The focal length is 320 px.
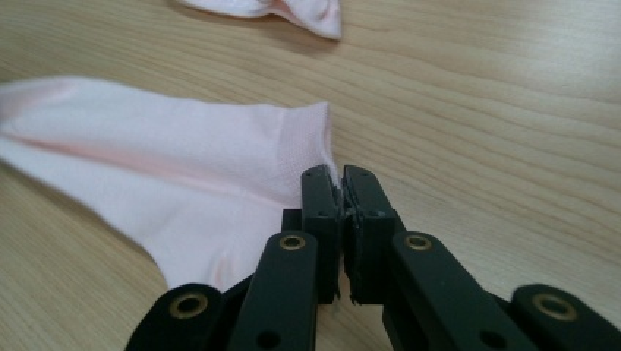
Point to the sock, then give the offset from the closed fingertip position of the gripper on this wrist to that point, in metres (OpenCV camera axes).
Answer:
[169, 160], offset (-0.070, -0.013, 0.025)

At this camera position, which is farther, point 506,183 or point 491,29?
point 491,29

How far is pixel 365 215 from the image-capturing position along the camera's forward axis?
7.6 cm

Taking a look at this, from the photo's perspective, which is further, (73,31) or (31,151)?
(73,31)

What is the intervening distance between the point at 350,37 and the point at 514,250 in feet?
0.436

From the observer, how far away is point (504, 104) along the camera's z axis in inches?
5.42

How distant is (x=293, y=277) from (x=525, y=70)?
0.484ft

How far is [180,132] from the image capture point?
0.144m

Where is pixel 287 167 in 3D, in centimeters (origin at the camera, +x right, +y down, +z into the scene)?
(-0.8, -0.3, 11.9)

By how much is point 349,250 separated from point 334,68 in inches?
4.49

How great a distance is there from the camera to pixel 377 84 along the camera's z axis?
0.157m

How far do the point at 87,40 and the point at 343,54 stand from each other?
19.2 centimetres

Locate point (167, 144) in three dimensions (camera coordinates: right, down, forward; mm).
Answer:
(-63, -14, 140)

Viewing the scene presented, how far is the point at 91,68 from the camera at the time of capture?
0.694 feet

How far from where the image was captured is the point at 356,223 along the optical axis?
80 millimetres

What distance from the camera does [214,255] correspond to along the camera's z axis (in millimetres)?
105

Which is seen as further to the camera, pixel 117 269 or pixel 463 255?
pixel 117 269

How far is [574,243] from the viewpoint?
106 mm
